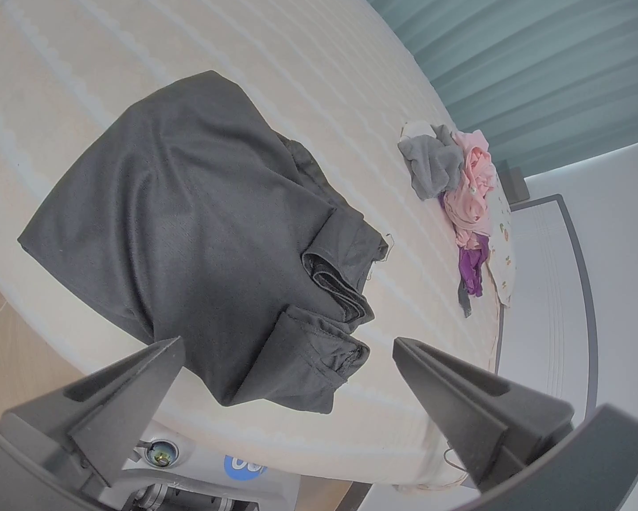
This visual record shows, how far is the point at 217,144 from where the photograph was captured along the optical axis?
0.537ft

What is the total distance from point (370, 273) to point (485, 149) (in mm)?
437

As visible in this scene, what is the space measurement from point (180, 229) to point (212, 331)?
0.078 metres

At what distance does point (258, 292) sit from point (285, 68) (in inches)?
11.83

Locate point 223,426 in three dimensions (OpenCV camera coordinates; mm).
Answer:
(-76, 150, 163)

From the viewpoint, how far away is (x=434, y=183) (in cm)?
44.6

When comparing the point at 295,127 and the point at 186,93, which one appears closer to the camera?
the point at 186,93

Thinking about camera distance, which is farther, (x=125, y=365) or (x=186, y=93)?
(x=186, y=93)

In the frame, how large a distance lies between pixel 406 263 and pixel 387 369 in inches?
6.62

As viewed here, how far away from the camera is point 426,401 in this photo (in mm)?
75

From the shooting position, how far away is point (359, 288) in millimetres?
278

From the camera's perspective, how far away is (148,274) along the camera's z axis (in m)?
0.129

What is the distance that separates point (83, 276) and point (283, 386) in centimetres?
16.9

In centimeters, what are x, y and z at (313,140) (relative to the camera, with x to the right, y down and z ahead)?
(-0.4, -14.5, 27.2)

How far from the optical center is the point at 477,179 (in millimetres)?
461

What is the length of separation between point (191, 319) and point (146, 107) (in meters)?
0.171

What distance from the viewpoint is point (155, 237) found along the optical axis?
0.132 m

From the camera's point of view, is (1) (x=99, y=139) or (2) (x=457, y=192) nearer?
(1) (x=99, y=139)

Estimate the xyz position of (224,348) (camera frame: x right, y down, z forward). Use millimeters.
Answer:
(-69, 72, 158)

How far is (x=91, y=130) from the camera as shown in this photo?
0.110 m

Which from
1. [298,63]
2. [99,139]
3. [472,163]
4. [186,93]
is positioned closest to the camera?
[99,139]

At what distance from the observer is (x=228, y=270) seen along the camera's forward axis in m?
0.165

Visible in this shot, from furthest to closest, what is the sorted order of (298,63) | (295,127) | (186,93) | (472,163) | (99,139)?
(472,163)
(298,63)
(295,127)
(186,93)
(99,139)
